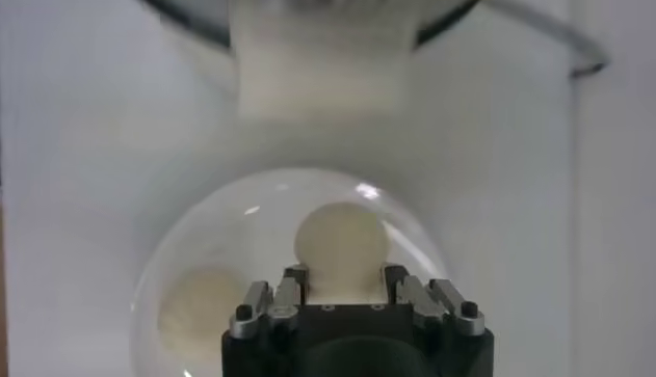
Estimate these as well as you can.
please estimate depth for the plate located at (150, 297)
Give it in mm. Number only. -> 313
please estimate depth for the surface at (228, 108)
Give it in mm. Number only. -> 322
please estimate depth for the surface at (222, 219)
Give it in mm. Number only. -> 319
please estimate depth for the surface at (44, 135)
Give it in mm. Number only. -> 311
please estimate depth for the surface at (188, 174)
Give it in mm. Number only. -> 321
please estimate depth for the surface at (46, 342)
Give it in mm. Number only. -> 311
